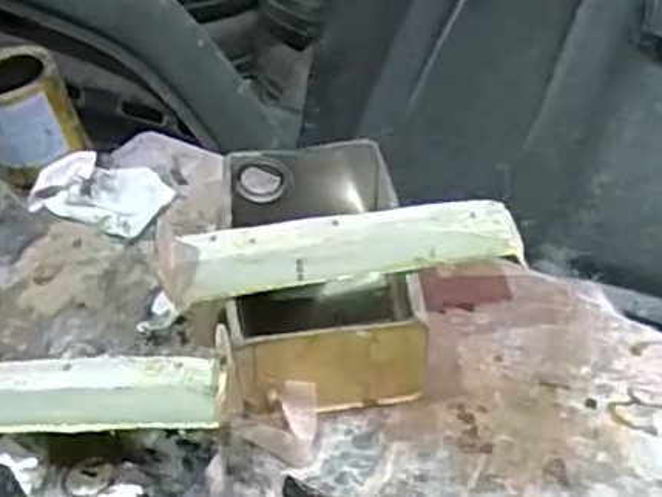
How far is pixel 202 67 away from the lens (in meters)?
1.797

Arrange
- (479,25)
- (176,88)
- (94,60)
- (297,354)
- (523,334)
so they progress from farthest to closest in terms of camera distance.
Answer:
1. (94,60)
2. (176,88)
3. (479,25)
4. (523,334)
5. (297,354)

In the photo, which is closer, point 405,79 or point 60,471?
point 60,471

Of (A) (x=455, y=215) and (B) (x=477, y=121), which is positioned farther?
(B) (x=477, y=121)

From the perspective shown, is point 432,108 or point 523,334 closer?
point 523,334

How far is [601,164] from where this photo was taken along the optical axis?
4.981 ft

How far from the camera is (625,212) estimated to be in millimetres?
1529

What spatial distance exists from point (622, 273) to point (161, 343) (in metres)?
1.015

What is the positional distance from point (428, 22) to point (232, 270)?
3.003 ft

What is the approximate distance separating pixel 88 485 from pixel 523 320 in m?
0.418

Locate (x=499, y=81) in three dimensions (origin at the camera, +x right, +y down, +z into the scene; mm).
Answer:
(298, -297, 1523)

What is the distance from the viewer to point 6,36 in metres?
1.973

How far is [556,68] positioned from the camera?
4.809ft

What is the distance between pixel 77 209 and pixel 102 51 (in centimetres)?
111.6

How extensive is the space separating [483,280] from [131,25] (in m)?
1.295

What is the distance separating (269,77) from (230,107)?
532 millimetres

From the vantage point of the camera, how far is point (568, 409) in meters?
0.741

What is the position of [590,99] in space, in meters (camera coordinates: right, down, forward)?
(0.444, -0.255, 1.469)

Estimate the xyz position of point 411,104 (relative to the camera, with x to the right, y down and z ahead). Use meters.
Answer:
(0.149, -0.268, 1.600)

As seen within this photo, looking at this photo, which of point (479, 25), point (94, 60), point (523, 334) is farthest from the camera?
point (94, 60)

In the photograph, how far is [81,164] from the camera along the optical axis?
1017mm

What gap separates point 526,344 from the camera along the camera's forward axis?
0.798 meters

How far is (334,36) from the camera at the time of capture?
5.072ft
